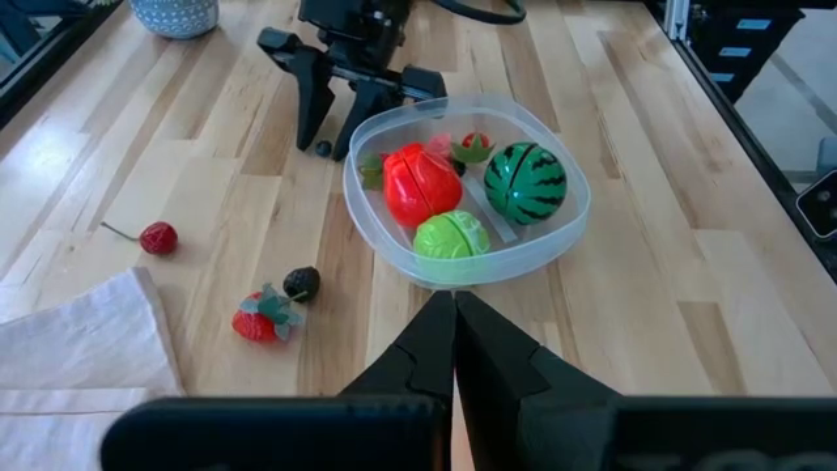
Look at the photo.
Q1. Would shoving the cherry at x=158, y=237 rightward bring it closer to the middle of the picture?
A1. Yes.

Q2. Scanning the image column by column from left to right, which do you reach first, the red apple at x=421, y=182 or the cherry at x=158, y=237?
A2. The cherry.

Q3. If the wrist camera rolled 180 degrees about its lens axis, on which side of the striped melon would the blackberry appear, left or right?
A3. Right.

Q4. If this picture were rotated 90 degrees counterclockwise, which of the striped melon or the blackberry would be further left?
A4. The striped melon.

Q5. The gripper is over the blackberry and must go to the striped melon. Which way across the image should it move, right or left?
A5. Right.

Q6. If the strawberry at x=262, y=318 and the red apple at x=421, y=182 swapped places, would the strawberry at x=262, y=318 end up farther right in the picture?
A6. Yes.

